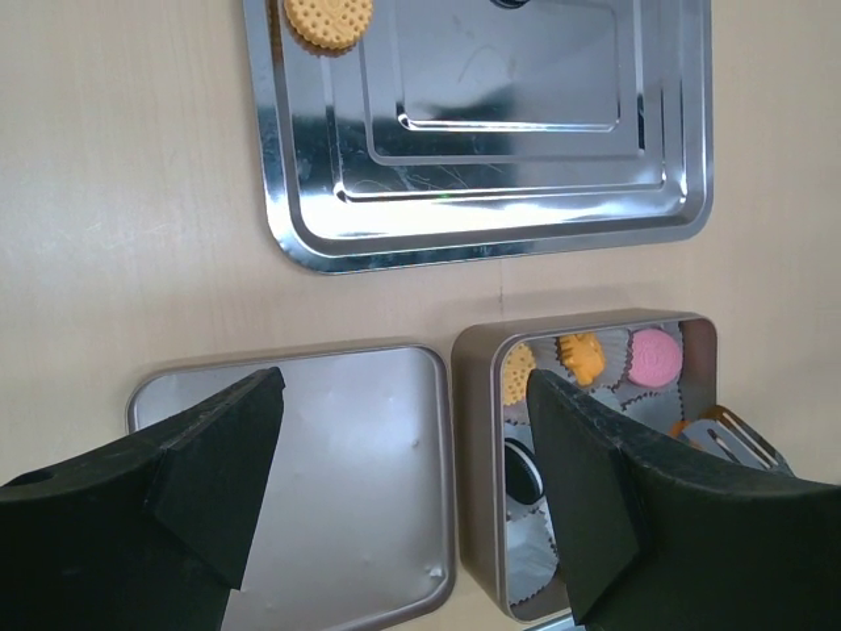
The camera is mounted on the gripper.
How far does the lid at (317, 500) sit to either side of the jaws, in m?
left 0.059 m

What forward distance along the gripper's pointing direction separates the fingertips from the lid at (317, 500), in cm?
3.3 cm

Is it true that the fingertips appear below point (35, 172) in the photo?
yes

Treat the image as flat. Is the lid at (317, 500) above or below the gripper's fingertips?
below

